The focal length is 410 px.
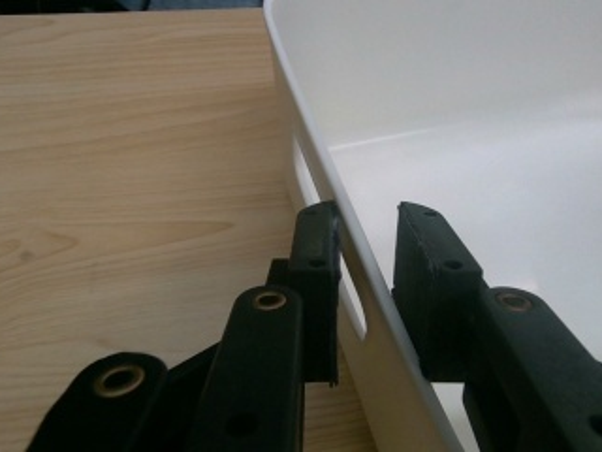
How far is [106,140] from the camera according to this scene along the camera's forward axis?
0.236 m

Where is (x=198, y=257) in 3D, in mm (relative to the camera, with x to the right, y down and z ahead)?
(-47, 14, 194)

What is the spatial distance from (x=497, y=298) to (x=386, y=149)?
6.56 inches

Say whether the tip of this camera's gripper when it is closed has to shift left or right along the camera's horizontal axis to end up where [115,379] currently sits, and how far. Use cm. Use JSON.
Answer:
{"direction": "left", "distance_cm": 4.4}

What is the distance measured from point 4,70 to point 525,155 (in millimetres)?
324

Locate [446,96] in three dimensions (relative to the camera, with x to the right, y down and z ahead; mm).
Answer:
(83, -73, 226)

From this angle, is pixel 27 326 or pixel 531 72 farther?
pixel 531 72

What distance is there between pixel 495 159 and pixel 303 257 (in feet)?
0.609

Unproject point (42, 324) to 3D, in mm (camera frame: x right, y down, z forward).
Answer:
(-107, 41, 177)

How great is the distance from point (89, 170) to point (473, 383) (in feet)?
0.711

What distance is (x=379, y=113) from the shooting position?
0.722 feet

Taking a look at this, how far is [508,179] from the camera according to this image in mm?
216

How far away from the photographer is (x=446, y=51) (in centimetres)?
20.5

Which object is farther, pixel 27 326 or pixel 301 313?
pixel 27 326

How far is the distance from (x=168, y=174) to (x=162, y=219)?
0.030m

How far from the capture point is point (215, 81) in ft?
0.873

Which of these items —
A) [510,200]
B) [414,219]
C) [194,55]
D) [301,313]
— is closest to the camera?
[301,313]

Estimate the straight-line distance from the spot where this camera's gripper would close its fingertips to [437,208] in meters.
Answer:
0.108

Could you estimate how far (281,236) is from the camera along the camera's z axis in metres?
0.200

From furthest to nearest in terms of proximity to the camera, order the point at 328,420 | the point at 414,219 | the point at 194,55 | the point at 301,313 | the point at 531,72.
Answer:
1. the point at 194,55
2. the point at 531,72
3. the point at 328,420
4. the point at 414,219
5. the point at 301,313

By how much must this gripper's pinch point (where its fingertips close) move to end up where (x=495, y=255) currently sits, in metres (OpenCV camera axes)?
(0.076, 0.006, 0.078)

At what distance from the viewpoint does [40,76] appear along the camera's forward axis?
267 mm

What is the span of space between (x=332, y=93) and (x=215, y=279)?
10.6 centimetres

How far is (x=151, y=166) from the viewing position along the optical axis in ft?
0.740

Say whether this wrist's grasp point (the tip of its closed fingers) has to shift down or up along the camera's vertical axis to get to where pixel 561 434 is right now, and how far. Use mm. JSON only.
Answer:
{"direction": "down", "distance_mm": 16}

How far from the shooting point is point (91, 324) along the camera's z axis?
0.176m

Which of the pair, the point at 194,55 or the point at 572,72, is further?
the point at 194,55
